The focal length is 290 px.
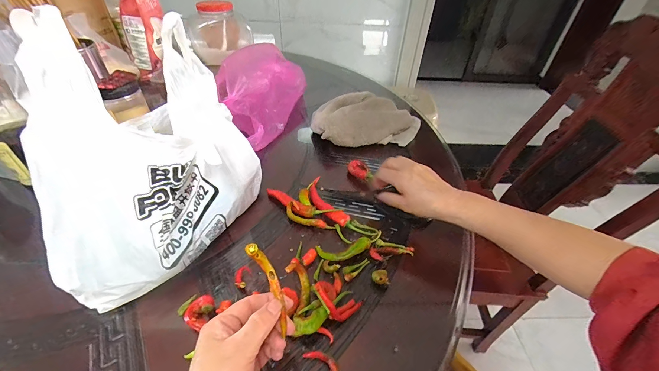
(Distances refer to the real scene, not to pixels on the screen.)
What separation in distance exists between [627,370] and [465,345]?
0.885m

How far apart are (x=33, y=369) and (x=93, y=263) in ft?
0.430

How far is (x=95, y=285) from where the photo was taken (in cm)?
30.7

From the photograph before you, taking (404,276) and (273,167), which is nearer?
(404,276)

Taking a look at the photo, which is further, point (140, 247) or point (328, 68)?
point (328, 68)

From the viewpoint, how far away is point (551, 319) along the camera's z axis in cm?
111.1

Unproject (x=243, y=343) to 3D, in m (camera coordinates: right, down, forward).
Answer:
(-0.066, 0.122, 0.222)

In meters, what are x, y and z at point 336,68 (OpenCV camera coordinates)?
(0.022, -0.368, 0.909)

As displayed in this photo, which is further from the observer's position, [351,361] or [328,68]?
[328,68]

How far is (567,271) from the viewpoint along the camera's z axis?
326mm

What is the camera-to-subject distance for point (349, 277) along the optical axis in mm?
375

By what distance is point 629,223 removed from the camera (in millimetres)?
625

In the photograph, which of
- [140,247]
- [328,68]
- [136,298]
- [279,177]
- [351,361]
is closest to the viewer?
[140,247]

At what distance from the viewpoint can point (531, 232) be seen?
13.23 inches

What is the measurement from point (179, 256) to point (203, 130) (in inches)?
6.90

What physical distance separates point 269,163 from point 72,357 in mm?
394

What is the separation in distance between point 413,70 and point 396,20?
0.230 metres

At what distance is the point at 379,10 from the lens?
4.060ft

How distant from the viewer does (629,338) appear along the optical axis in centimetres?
27.3

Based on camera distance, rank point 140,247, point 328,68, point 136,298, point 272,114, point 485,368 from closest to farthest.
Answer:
point 140,247 → point 136,298 → point 272,114 → point 328,68 → point 485,368

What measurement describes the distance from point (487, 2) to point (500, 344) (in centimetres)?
199.3

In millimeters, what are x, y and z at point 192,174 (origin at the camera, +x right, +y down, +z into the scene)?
(-186, -15, 392)

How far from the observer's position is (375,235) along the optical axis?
43.5cm
